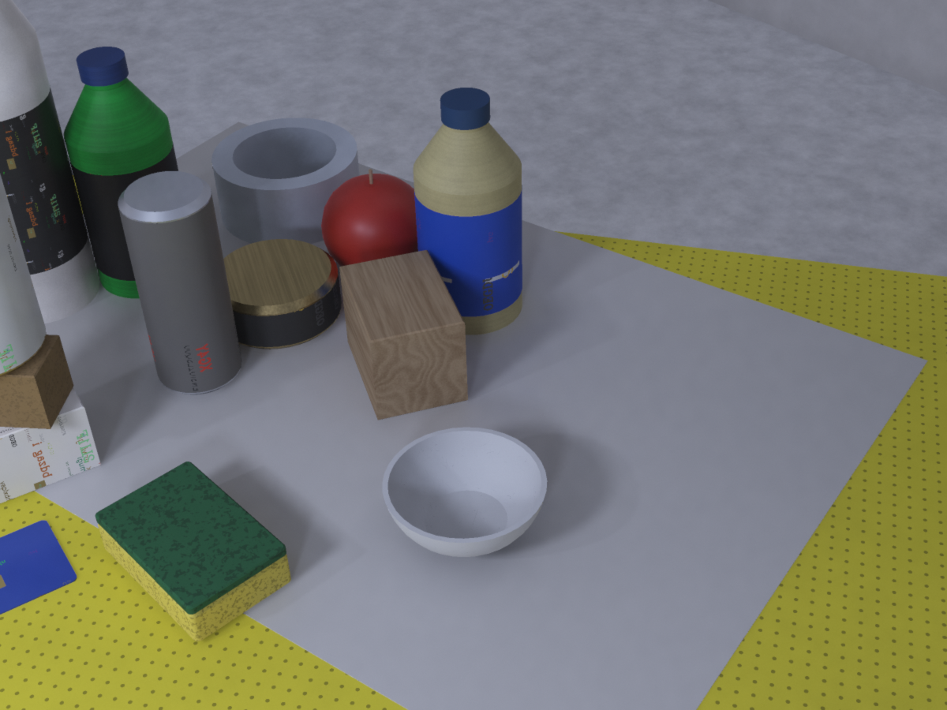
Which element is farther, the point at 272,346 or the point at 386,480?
the point at 272,346

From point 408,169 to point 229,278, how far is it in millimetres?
2019

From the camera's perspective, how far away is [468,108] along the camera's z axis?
76.2 cm

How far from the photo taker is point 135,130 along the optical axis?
81.7cm

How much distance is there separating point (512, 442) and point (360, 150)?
7.418ft

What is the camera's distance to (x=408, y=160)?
285.5cm

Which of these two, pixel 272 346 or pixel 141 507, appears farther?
pixel 272 346

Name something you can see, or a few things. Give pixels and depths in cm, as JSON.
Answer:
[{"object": "can", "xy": [282, 293], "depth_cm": 82.4}, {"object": "bowl", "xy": [465, 491], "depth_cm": 72.2}]

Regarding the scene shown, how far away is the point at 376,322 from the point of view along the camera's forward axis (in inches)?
29.65

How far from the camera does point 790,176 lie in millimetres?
2757

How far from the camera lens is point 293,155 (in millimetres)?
985

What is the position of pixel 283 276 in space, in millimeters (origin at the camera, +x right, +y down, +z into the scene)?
(-124, -51, 838)

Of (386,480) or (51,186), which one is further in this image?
(51,186)

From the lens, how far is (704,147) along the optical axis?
112.80 inches

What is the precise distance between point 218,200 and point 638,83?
89.85 inches

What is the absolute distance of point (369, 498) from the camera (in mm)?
725

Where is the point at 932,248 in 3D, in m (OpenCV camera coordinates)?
(0.905, -0.211, 2.529)

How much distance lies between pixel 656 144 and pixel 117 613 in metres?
2.371
